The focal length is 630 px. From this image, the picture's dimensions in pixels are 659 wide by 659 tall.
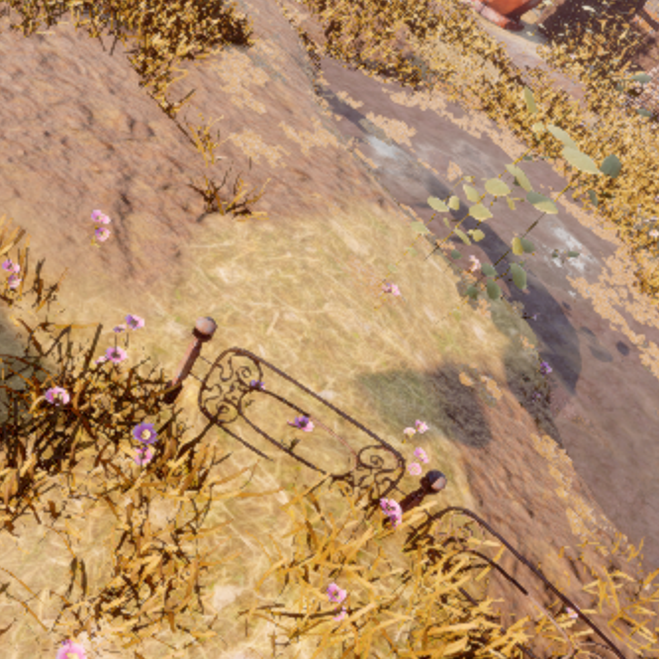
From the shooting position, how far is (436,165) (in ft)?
45.1

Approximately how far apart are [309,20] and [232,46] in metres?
5.40

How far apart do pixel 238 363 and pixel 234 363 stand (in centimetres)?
4

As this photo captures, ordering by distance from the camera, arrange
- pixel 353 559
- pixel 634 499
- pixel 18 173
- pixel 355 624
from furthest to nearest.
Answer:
pixel 634 499 > pixel 18 173 > pixel 353 559 > pixel 355 624

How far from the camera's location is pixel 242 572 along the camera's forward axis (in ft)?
13.0

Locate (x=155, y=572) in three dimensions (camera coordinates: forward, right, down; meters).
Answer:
(3.64, -1.08, 1.51)

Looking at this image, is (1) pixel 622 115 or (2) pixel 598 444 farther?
(1) pixel 622 115

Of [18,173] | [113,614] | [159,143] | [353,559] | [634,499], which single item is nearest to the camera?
[113,614]

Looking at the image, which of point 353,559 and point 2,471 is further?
point 353,559

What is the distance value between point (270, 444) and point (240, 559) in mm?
1245

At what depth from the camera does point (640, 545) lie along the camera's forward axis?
7.28 meters

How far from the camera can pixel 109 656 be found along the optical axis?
128 inches

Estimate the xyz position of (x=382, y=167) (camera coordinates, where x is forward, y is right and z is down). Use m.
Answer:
(12.29, 0.86, -2.84)

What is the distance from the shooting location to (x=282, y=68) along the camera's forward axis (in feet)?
38.9

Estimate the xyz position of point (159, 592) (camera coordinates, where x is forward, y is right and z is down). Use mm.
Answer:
(3392, -985, 1526)

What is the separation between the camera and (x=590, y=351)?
11051 mm

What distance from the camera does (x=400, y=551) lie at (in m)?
4.75

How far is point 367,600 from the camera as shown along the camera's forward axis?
4.18 metres

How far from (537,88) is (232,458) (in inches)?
787

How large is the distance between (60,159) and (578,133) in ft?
53.7

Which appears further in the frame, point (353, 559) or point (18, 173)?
point (18, 173)

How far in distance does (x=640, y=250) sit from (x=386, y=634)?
14352mm

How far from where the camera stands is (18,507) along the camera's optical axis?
3458 mm
